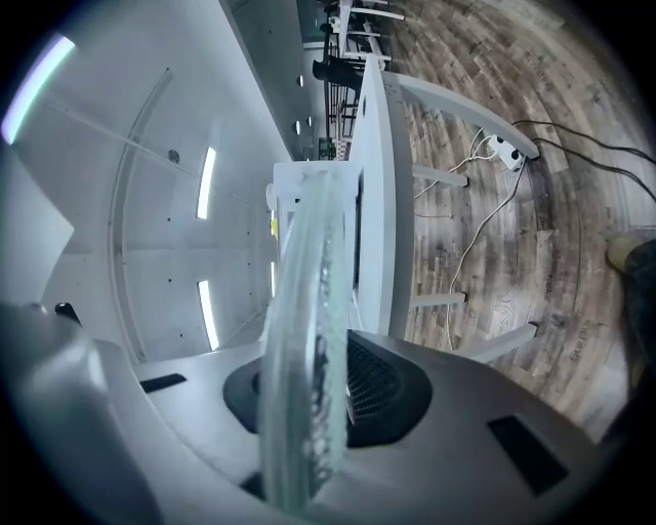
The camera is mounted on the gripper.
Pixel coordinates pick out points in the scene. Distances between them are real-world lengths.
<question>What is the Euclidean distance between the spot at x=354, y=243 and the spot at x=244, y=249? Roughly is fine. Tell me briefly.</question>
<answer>Just about 4.44 m.</answer>
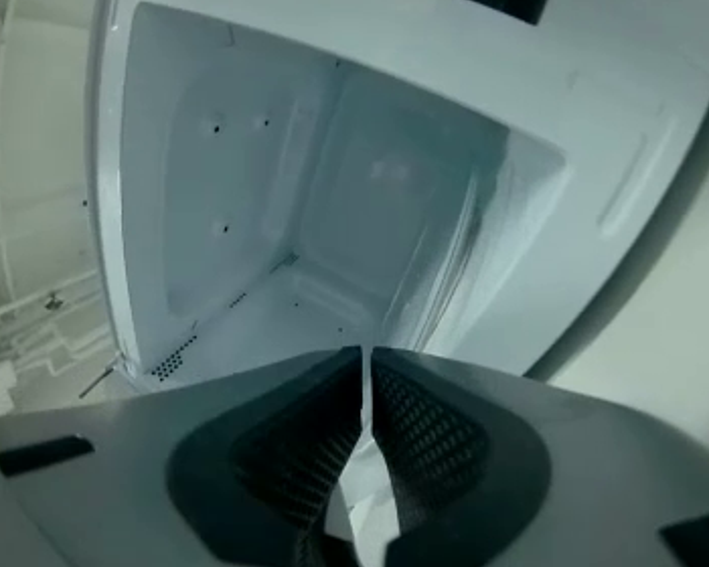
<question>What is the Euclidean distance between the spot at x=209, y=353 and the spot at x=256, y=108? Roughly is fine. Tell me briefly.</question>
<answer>Just about 0.24 m.</answer>
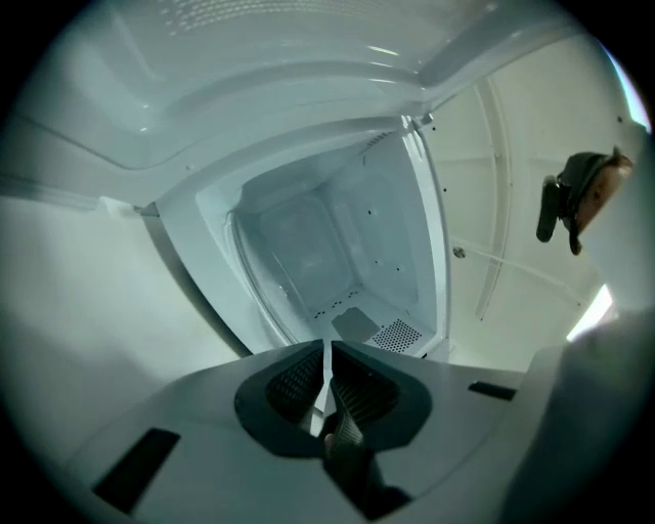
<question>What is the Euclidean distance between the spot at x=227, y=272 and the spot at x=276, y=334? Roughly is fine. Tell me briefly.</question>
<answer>Just about 0.06 m.</answer>
